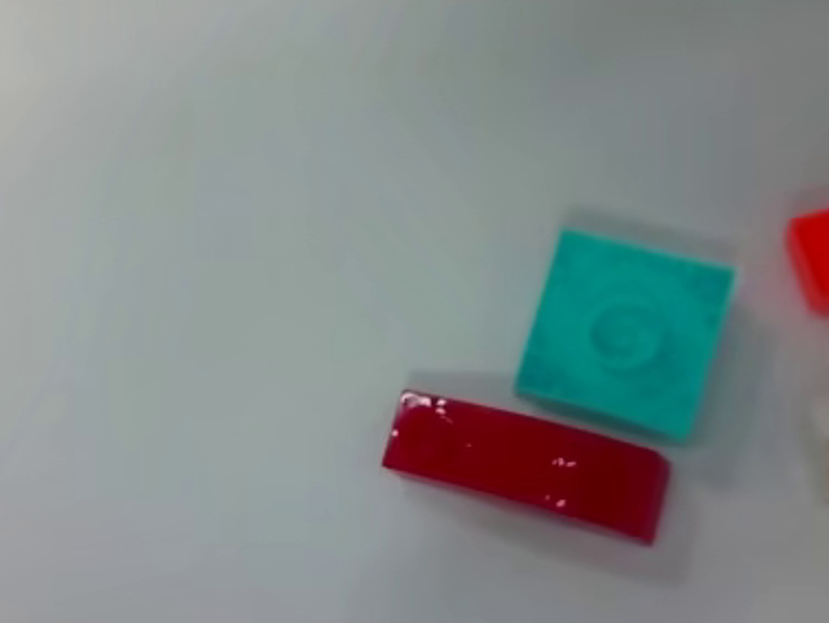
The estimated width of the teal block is 32 mm.
